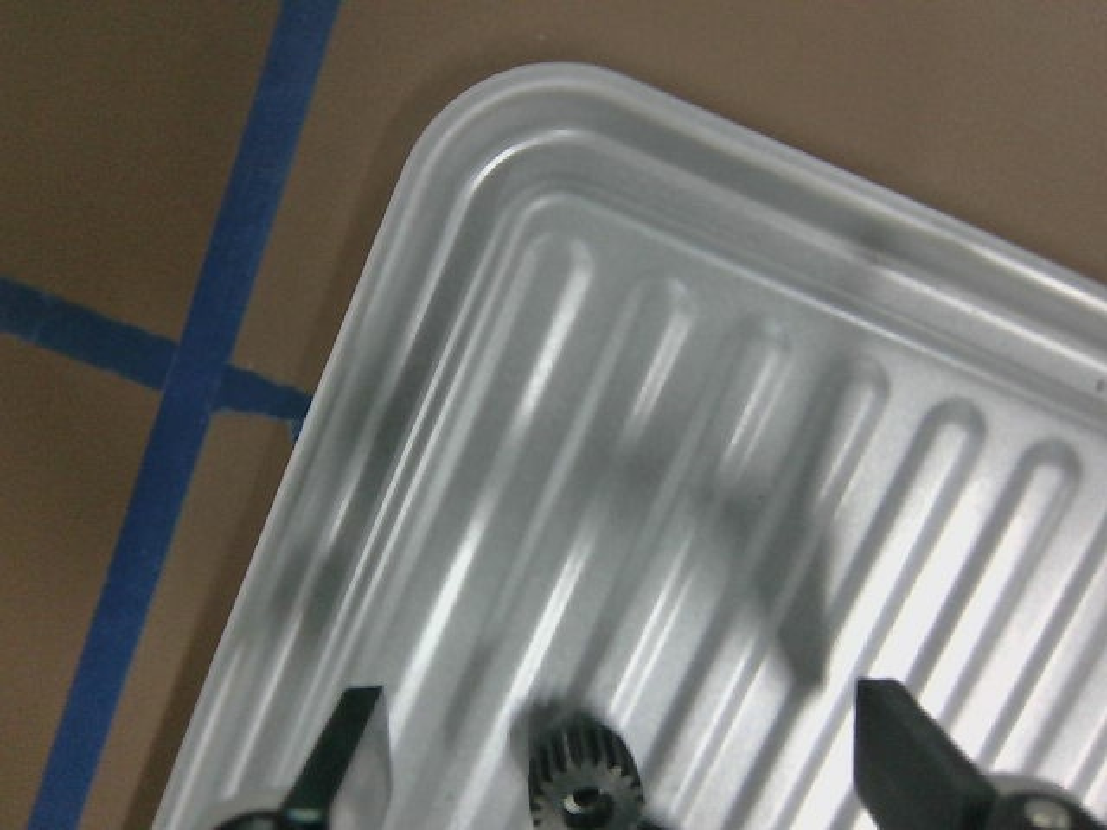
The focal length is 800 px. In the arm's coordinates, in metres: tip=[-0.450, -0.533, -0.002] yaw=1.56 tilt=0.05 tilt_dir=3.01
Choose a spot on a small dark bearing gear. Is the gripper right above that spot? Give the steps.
Small dark bearing gear: pixel (578, 789)
Spot straight below the gripper: (616, 704)
Offset right in the picture: about -0.009 m
Offset up in the picture: about -0.011 m
Picture right, in the arm's axes = (cos(yaw), sin(yaw)) = (cos(1.56), sin(1.56)) = (0.011, 1.000)
Picture up, in the arm's axes = (-sin(yaw), cos(yaw)) = (-1.000, 0.011)
Move = offset right * picture right + offset up * picture up = -0.009 * (0.011, 1.000) + (-0.011) * (-1.000, 0.011) = (0.011, -0.009) m
Target = tip + move = (-0.450, -0.533) + (0.011, -0.009) = (-0.439, -0.542) m
Distance to move = sqrt(0.011^2 + (-0.009)^2) = 0.014 m
Lined up (within 0.02 m)? 0.014 < 0.02, so yes
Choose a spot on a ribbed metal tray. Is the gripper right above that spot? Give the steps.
Ribbed metal tray: pixel (692, 398)
Spot straight below the gripper: (616, 704)
Offset right in the picture: about 0.014 m
Offset up in the picture: about 0.061 m
Picture right, in the arm's axes = (cos(yaw), sin(yaw)) = (cos(1.56), sin(1.56)) = (0.011, 1.000)
Picture up, in the arm's axes = (-sin(yaw), cos(yaw)) = (-1.000, 0.011)
Move = offset right * picture right + offset up * picture up = 0.014 * (0.011, 1.000) + 0.061 * (-1.000, 0.011) = (-0.061, 0.015) m
Target = tip + move = (-0.450, -0.533) + (-0.061, 0.015) = (-0.511, -0.518) m
Distance to move = sqrt((-0.061)^2 + 0.015^2) = 0.063 m
Lined up (within 0.02 m)? 0.063 >= 0.02, so no
